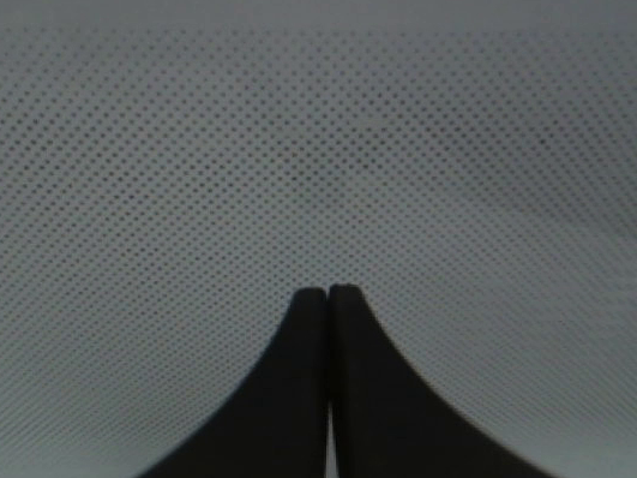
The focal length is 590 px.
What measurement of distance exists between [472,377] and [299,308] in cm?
22.8

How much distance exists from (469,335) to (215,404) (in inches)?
5.33

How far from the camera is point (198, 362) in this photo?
283 mm

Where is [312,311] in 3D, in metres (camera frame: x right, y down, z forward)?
(-0.001, 0.013, 0.106)

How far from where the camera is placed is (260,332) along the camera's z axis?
0.269 m

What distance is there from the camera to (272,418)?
75 mm

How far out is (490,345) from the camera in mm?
317

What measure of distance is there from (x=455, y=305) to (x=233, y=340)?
0.117m

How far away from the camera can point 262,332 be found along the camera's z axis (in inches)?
11.06

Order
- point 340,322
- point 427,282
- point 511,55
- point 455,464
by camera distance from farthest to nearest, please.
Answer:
point 427,282 > point 511,55 > point 340,322 > point 455,464

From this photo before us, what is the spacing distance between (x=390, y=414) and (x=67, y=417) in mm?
258

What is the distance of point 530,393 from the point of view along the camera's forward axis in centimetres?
31.8

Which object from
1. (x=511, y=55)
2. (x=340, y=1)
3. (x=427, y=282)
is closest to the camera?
(x=340, y=1)

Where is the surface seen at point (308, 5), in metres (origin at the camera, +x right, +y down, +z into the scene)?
(-0.004, -0.089, 0.222)

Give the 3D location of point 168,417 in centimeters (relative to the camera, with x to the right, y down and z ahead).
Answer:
(-7.4, 8.8, 30.0)

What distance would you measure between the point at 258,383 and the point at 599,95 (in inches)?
9.34

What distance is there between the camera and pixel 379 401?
0.079m

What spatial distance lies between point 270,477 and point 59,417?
0.865 feet

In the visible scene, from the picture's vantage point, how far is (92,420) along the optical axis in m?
0.294

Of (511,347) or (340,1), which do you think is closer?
(340,1)

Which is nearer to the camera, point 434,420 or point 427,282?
point 434,420

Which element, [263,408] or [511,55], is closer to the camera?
[263,408]

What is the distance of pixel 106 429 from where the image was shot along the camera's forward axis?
0.977 ft
